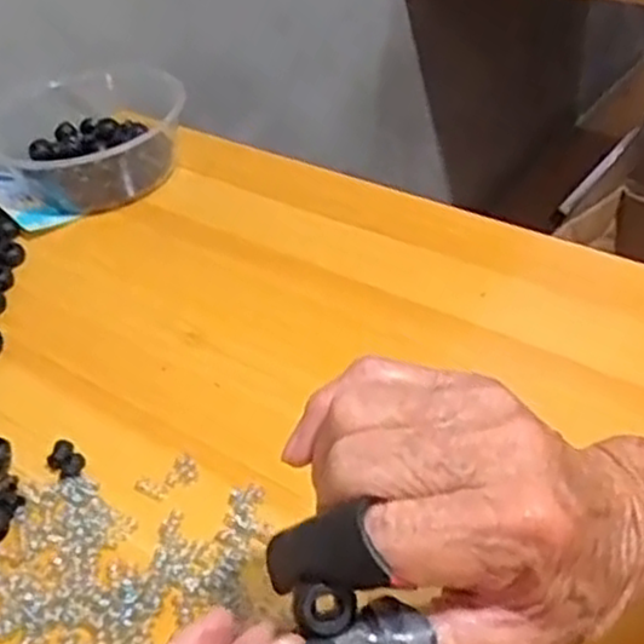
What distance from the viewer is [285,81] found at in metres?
0.911

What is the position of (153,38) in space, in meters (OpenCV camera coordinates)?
(-0.146, -0.245, 0.753)

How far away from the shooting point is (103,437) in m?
0.471

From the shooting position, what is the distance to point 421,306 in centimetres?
51.4

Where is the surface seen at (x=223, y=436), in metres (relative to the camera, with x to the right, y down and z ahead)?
(-0.050, 0.058, 0.460)

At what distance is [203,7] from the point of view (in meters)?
0.801

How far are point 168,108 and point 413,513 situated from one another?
548 millimetres

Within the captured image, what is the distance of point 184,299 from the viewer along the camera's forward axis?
55.5cm

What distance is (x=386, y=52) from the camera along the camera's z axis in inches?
39.47

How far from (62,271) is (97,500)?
20.6cm

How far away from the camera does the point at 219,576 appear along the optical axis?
15.58 inches

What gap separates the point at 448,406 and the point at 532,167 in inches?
63.22

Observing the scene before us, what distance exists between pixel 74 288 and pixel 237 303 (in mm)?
114

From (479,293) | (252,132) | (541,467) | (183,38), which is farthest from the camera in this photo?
(252,132)

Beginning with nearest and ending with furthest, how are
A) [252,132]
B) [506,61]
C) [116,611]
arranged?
[116,611] → [252,132] → [506,61]

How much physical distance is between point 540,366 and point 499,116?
4.295ft

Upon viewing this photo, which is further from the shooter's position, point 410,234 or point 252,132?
point 252,132

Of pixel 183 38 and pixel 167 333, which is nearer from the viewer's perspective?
pixel 167 333

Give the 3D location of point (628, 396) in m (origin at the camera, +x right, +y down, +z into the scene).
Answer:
(0.158, 0.038, 0.445)

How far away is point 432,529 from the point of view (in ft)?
0.780

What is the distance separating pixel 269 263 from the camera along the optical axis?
22.42 inches

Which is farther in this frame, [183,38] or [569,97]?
[569,97]

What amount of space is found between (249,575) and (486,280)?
225 millimetres
